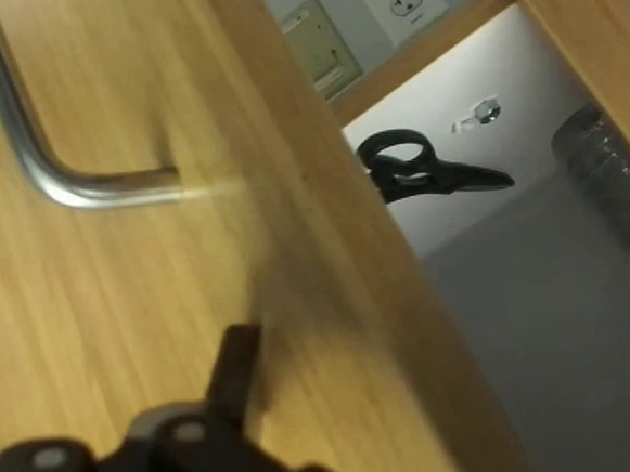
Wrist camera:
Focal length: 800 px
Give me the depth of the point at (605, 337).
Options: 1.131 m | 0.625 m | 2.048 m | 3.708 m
0.625 m
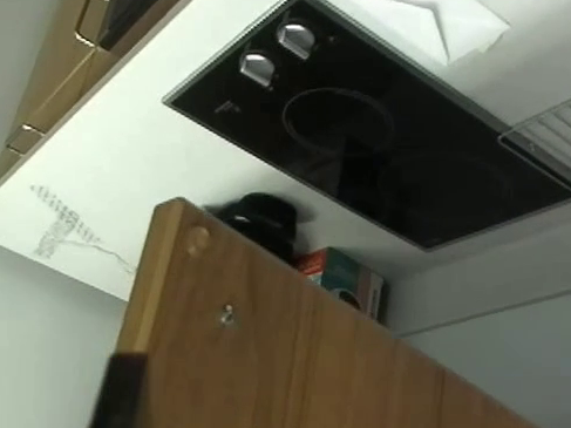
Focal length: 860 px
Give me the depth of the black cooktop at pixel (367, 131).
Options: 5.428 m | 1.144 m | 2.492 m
1.144 m
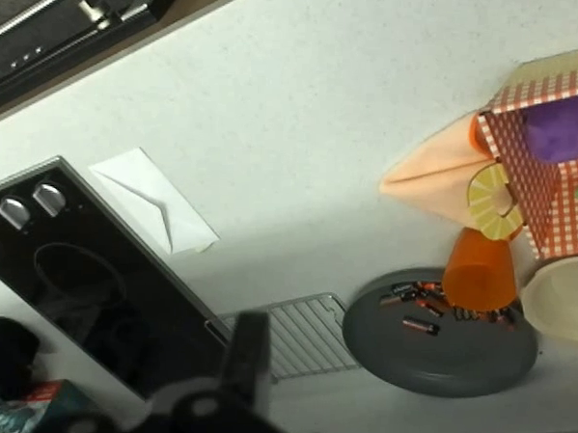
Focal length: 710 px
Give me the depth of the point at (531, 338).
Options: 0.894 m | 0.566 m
0.894 m
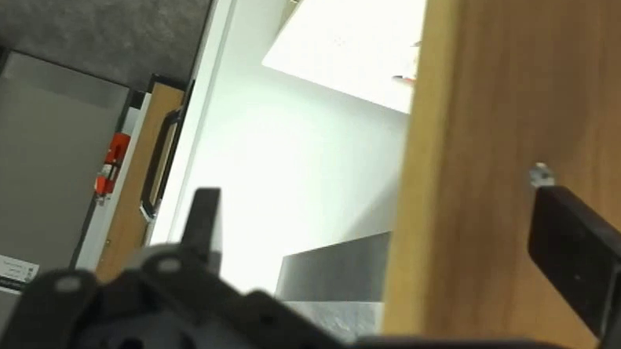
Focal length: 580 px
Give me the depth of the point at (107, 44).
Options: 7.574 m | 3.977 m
3.977 m
